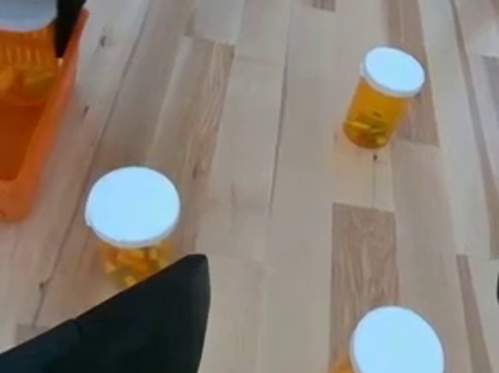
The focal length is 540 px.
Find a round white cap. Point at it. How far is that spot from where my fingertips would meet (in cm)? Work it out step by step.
Where the fingertips would meet: at (361, 277), depth ≈ 11.0 cm
Round white cap: at (394, 71), depth ≈ 37.7 cm
Ahead = object depth - fingertip depth = 37.7 - 11.0 = 26.7 cm
Right of the fingertips ≈ 4.8 cm
Down from the fingertips ≈ -9.8 cm
Straight-line distance = √(ahead² + right² + down²) = √(26.7² + 4.8² + (-9.8)²) = 28.8 cm
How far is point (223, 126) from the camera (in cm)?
39.8
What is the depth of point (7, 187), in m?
0.283
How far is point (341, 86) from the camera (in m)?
0.454
